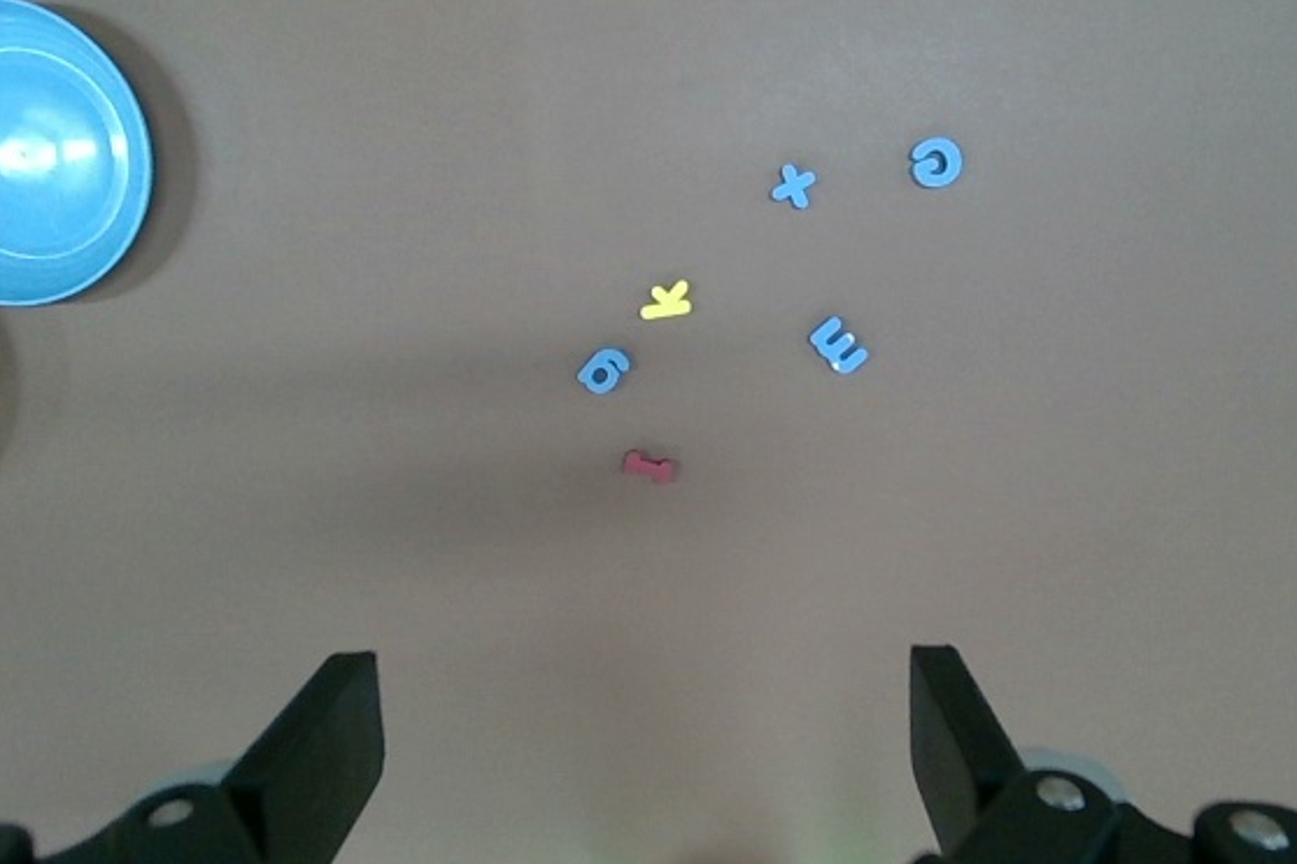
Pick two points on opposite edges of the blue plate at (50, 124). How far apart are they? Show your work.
Real size ≈ 18.5 cm
Opposite edges: (52, 15), (52, 301)
Apparent size = 301 - 15 = 286 px
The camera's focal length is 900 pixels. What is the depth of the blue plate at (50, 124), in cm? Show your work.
Depth = focal length × real size / apparent size = 900 × 18.5 / 286 = 58.2 cm
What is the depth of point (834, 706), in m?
0.653
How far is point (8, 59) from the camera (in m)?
0.590
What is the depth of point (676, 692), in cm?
65.5
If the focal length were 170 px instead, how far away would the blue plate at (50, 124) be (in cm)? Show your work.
Depth = focal length × real size / apparent size = 170 × 18.5 / 286 = 11.0 cm
